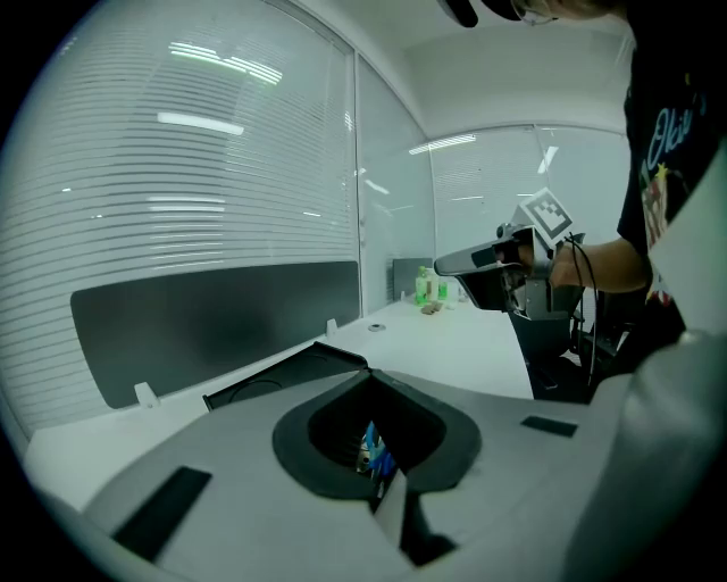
What distance separates the spot at <374, 216> from the camera? Use a full sentence. -> The estimated depth of the spot at <374, 216> from the camera is 79.7 cm.
Need to know the nearer one: the spot at <489, 223> or the box at <285, 381>. Use a full sentence. -> Checking the spot at <489, 223> against the box at <285, 381>, the one with less depth is the box at <285, 381>.
Is the spot at <373, 323> nearer to the camera than the spot at <227, 276>, or the other way round? Use a full sentence. -> In this photo, of the spot at <227, 276> and the spot at <373, 323>, the one closer to the camera is the spot at <227, 276>.
Camera-to-spot at <379, 151> range? Use a full sentence. -> The estimated depth of the spot at <379, 151> from the camera is 79.7 cm.
How far does the spot at <426, 331> lie from the point of view of this shot? Use a full sentence. -> The spot at <426, 331> lies at roughly 58.3 cm from the camera.
how far away is the spot at <217, 308> from the camera in this shot
Use a full sentence. -> The camera sees the spot at <217, 308> at a depth of 29.8 cm.
distance the spot at <426, 331> and the box at <285, 381>
Use a full sentence. -> A straight line from the spot at <426, 331> to the box at <285, 381> would be 48.4 cm long.
